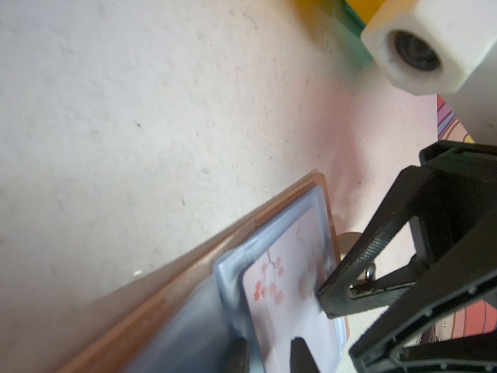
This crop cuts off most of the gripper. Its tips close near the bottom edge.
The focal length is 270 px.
Q1. what depth is the white credit card at pixel (281,298) at
Use cm. No need to be exact. Answer in a sentence.
A1. The white credit card at pixel (281,298) lies at roughly 12 centimeters from the camera.

